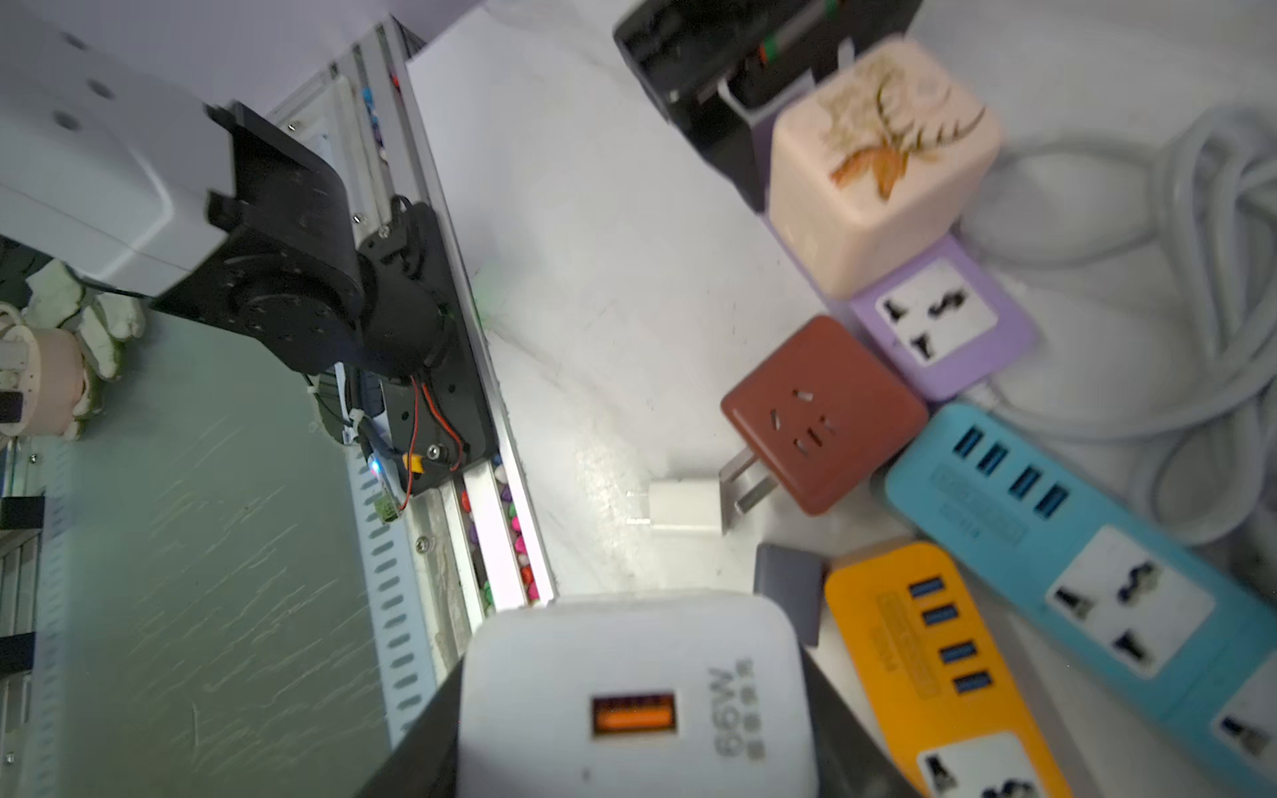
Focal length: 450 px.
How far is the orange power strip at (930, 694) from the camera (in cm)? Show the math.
Physical size ~ 5.0 cm
Edge pixels: (877, 722), (1002, 657)
Size in the image = sqrt((1002 - 877)**2 + (722 - 657)**2) = 141 px
Depth = focal length * physical size / size in the image = 450 * 5.0 / 141 = 16.0 cm
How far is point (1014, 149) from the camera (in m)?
0.221
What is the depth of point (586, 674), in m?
0.065
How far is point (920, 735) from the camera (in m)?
0.165
